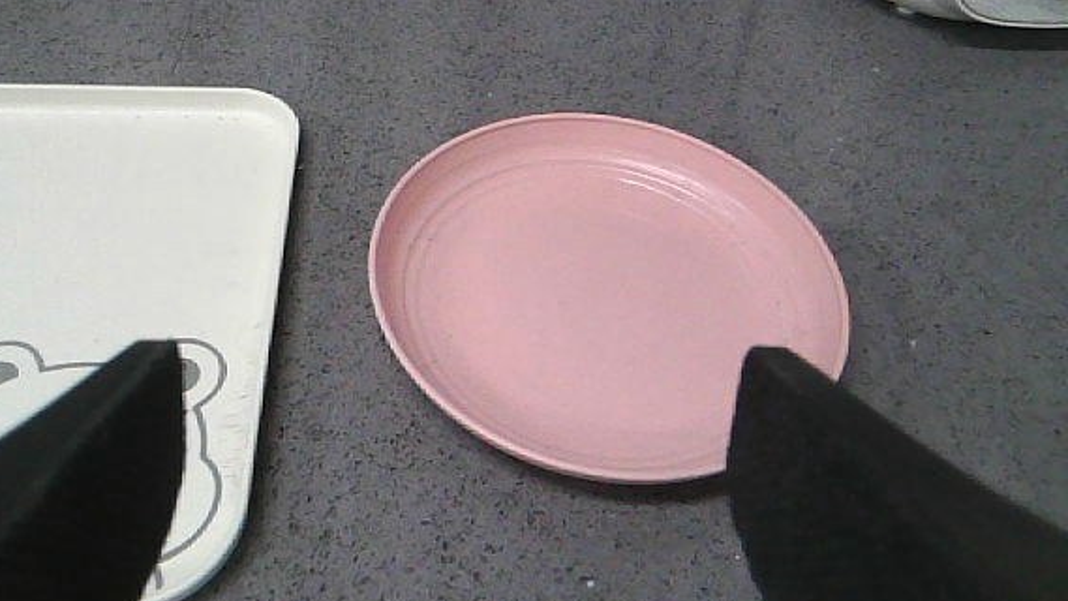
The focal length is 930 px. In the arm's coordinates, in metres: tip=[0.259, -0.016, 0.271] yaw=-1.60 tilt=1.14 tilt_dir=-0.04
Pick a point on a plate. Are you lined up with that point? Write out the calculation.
Plate: at (582, 273)
Spot straight below the gripper: below the picture
Offset right in the picture ≈ 0.063 m
Offset up in the picture ≈ 0.198 m
Picture right, in the arm's axes = (cos(yaw), sin(yaw)) = (cos(-1.60), sin(-1.60)) = (-0.029, -1.000)
Picture up, in the arm's axes = (-sin(yaw), cos(yaw)) = (1.000, -0.029)
Move = offset right × picture right + offset up × picture up = 0.063 × (-0.029, -1.000) + 0.198 × (1.000, -0.029) = (0.196, -0.069) m
Target = tip + move = (0.259, -0.016) + (0.196, -0.069) = (0.455, -0.085) m
Distance to move = √(0.196² + (-0.069)²) = 0.208 m
Lined up (within 0.02 m)? 0.208 ≥ 0.02, so no
